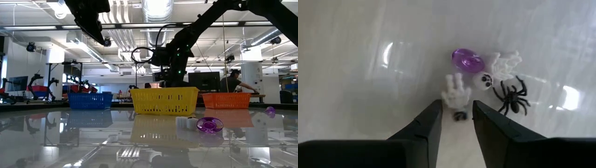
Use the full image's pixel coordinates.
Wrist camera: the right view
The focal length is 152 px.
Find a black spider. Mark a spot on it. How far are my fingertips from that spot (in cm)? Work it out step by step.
Where the fingertips would meet: pixel (460, 109), depth ~ 10.9 cm
Black spider: pixel (510, 98), depth ~ 10.9 cm
Ahead = object depth - fingertip depth = 10.9 - 10.9 = 0.0 cm
Right of the fingertips ~ 3.7 cm
Down from the fingertips ~ -0.7 cm
Total distance = sqrt(ahead**2 + right**2 + down**2) = sqrt(0.0**2 + 3.7**2 + (-0.7)**2) = 3.8 cm
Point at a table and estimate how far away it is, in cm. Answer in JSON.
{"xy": [353, 93], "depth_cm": 9.8}
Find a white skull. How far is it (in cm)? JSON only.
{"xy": [485, 80], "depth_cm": 9.8}
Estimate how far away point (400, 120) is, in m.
0.104
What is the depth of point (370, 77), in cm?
9.8
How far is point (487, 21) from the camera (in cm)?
10.2
